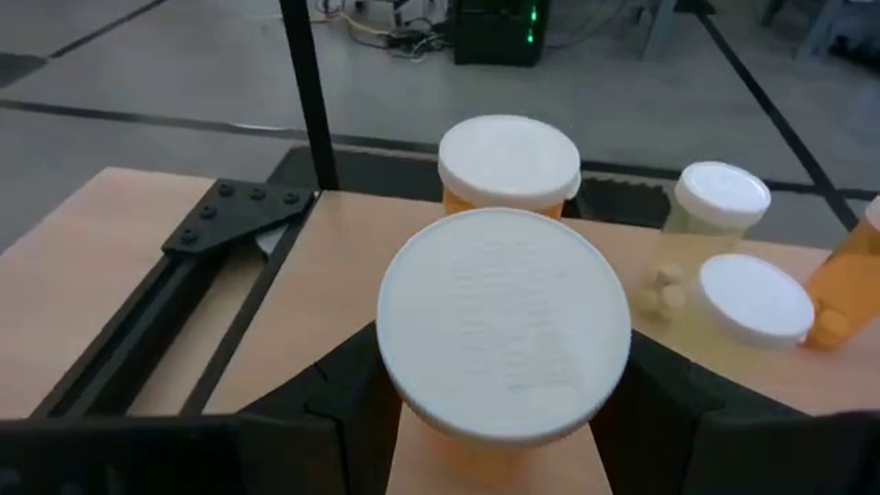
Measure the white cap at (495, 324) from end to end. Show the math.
Actual size ≈ 4.4 cm
Opposite edges: (379, 308), (629, 343)
Size in pixels = √((629 - 379)² + (343 - 308)²) = 252 px
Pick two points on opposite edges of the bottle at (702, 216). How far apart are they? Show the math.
Actual size ≈ 6.2 cm
Opposite edges: (637, 290), (743, 171)
Size in pixels = √((743 - 637)² + (290 - 171)²) = 159 px
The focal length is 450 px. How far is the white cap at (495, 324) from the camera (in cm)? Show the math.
Depth = focal length · actual size / size in pixels = 450 · 4.4 / 252 = 7.9 cm
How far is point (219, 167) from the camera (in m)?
1.736
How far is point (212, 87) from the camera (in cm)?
215.9
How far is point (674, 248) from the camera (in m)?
0.159
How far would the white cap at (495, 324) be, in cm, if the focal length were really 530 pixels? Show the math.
Depth = focal length · actual size / size in pixels = 530 · 4.4 / 252 = 9.3 cm
